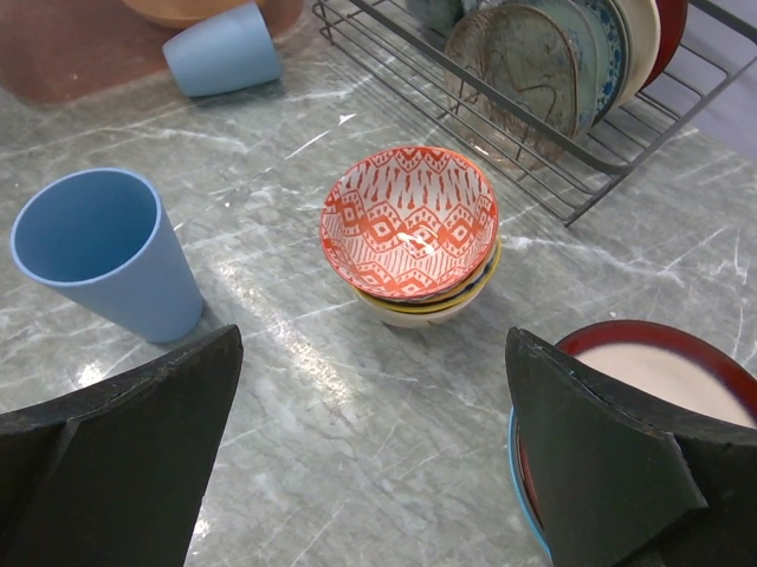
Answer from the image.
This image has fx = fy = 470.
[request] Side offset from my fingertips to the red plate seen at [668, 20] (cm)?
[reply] right 25.5 cm
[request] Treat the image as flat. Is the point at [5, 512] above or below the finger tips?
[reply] below
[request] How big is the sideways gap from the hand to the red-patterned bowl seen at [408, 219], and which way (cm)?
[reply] right 2.0 cm
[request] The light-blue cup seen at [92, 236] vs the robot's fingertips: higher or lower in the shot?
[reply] higher
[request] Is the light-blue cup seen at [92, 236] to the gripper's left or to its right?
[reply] left
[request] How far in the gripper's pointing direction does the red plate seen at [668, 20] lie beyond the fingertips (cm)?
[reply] ~36.5 cm
